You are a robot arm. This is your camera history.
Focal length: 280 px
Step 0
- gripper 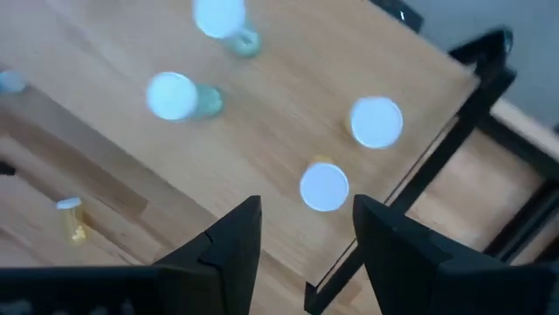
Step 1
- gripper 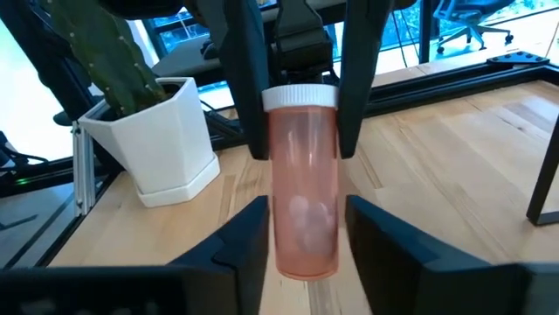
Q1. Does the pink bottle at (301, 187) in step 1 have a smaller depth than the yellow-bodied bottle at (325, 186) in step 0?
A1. Yep.

